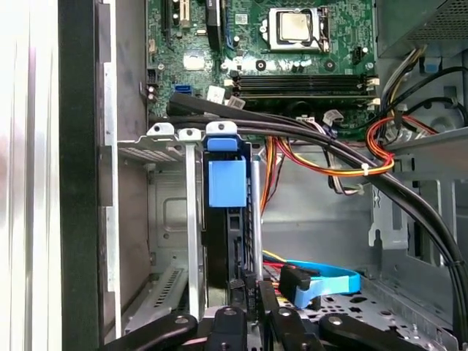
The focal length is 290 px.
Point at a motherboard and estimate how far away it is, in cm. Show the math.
Location: (293, 58)
Edges: (147, 64), (374, 64)
Span in pixels = 374 − 147 = 227 px
Real span ≈ 24.3 cm
Depth = focal length × real span / span in pixels = 290 × 24.3 / 227 = 31.0 cm
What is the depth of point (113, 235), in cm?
15.1
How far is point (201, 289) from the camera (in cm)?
16.8
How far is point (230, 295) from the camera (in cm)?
15.4
